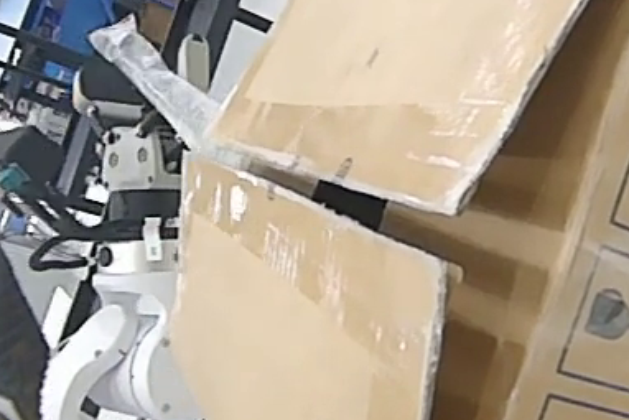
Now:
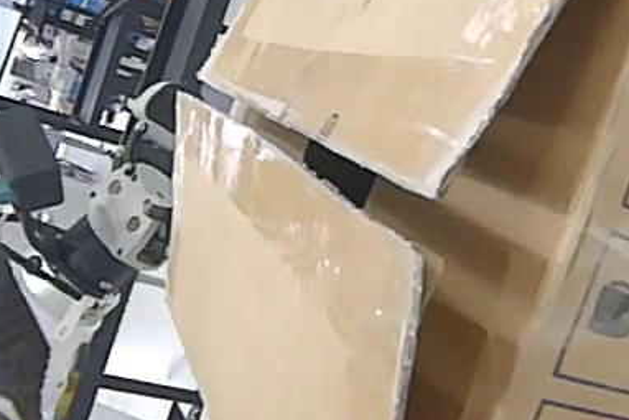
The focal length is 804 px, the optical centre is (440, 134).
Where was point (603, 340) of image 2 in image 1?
[598, 341]
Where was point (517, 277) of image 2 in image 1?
[522, 288]
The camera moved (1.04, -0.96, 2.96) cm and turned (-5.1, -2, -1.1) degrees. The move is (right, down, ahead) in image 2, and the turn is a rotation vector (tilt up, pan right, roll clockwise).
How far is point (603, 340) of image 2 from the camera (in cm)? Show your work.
In image 1: (598, 341)
Lens distortion: small
Without the rotation = (598, 341) rotated by (5.1, 2, 1.1) degrees = (621, 271)
Parallax in y = 271 - 340 = -69 px
Pixels from centre = 271 - 134 = 137 px
Depth = (focal length * move down - pixels from centre * move ahead) / parallax = (804 * (-0.96) - 137 * 2.96) / (-69) = (-771.84 - 405.52) / (-69) = -1177.36 / (-69) = 17.1 cm
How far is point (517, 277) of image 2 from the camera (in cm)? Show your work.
In image 1: (522, 288)
Lens distortion: small
Without the rotation = (522, 288) rotated by (5.1, 2, 1.1) degrees = (547, 217)
Parallax in y = 217 - 277 = -60 px
Pixels from centre = 217 - 134 = 83 px
Depth = (focal length * move down - pixels from centre * move ahead) / parallax = (804 * (-0.96) - 83 * 2.96) / (-60) = (-771.84 - 245.68) / (-60) = -1017.52 / (-60) = 17.0 cm
